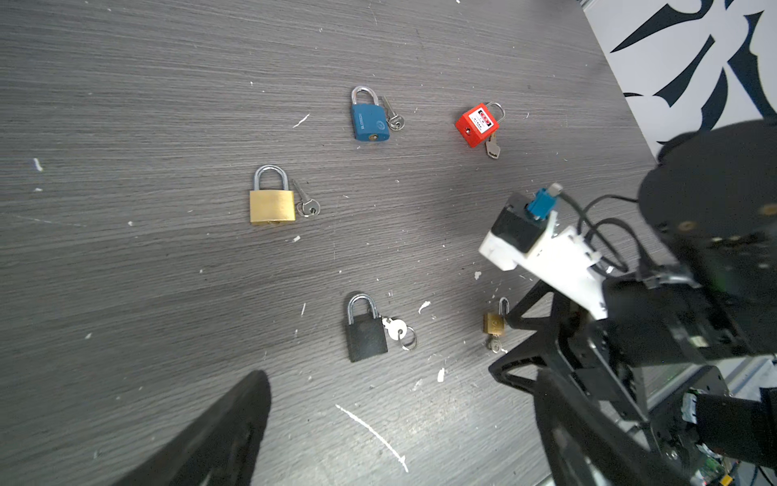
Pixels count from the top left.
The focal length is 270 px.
**Can you tell me which way the gripper should slide sideways to line up with the black padlock @ column 365, row 333?
[A] right
[B] left**
B

**in this photo, which way does the red padlock @ column 476, row 124 have to slide to end up at the large brass padlock @ column 271, row 203: right or left?
[A] left
[B] right**
A

**Which sideways direction should the gripper take to stay clear of the blue padlock @ column 370, row 127?
[A] left
[B] right**
B

**Is the blue padlock @ column 370, row 127 located up or down from the black padlock @ column 365, row 333, as seen in the picture?
[A] up
[B] down**
A

